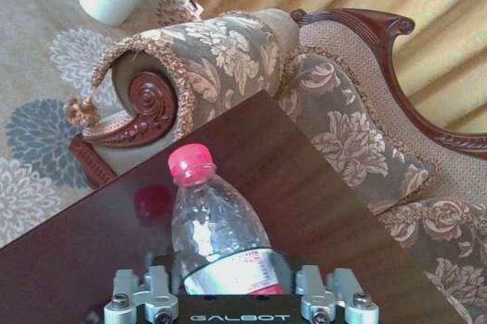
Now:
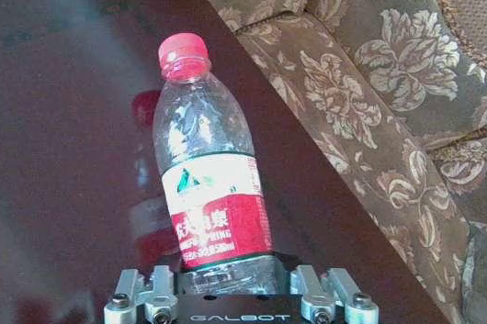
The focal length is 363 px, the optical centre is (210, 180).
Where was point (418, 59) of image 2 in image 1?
[357, 146]
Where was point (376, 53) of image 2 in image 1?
[326, 143]
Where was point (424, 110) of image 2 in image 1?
[367, 185]
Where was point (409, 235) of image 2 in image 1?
hidden
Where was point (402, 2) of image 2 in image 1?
[341, 106]
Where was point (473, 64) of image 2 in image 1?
[395, 149]
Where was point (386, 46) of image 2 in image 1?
[334, 137]
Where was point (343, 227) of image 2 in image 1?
[420, 284]
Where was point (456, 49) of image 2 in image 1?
[381, 138]
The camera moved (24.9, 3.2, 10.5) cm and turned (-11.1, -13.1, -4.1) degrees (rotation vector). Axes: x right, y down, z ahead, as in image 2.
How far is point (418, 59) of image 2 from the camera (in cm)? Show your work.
Same point in image 1: (357, 146)
Lens distortion: small
Corrected for the turn = (357, 146) rotated by (11.1, 13.1, 4.1) degrees = (479, 79)
Shift in x = 479 - 418 = 61 px
Pixels from centre = 479 - 210 = 269 px
Depth = (focal length * move right - pixels from centre * move ahead) / shift = (363 * 24.9 - 269 * 10.5) / 61 = (9038.7 - 2824.5) / 61 = 6214.2 / 61 = 101.9 cm
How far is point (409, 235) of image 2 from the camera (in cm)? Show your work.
Same point in image 1: hidden, so can't triangulate
Depth by eye ≈ 91.1 cm
